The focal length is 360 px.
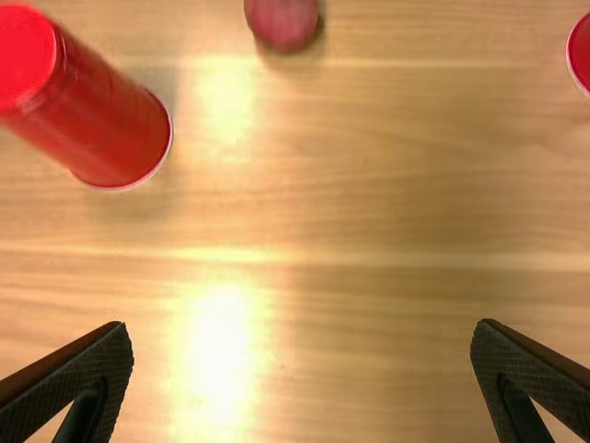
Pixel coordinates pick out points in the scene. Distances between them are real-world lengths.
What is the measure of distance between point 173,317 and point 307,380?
11.2 centimetres

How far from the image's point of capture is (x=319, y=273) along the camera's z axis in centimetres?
27.9

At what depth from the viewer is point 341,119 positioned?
29.5cm

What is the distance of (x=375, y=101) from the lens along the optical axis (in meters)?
0.30

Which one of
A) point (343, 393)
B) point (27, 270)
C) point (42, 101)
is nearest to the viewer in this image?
point (42, 101)

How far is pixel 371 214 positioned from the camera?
0.931 ft

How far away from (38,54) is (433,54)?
0.916ft

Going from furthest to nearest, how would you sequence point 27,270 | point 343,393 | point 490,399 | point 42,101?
point 27,270
point 343,393
point 42,101
point 490,399

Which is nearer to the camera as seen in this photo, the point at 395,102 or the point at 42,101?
the point at 42,101

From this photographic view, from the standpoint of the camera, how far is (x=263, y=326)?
275mm

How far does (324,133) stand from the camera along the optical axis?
0.965 ft

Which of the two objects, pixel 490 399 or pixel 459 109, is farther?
pixel 459 109

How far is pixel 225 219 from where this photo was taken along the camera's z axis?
0.29 m

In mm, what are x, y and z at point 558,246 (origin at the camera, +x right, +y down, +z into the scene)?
(201, 21, 276)

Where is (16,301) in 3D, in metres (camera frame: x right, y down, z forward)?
(-0.224, 0.065, 0.283)

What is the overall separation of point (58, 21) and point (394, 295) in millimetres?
371

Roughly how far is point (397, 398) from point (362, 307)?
0.07 metres

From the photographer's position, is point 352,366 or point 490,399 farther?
point 352,366

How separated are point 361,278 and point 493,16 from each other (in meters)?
0.25

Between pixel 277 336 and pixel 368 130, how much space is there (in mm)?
177

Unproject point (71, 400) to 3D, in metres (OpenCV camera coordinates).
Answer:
(-0.039, 0.031, 0.061)

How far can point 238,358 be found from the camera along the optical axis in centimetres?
27.2

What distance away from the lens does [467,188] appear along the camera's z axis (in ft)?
0.93
